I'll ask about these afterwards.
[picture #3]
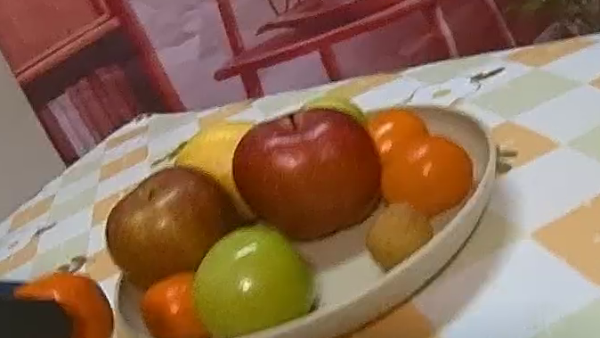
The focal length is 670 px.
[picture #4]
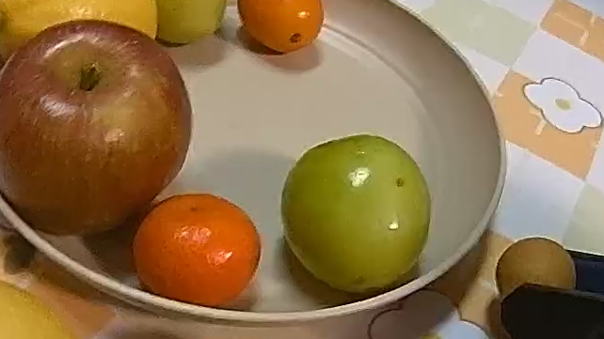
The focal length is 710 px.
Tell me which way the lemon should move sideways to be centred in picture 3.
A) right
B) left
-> A)
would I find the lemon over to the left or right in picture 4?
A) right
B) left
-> B)
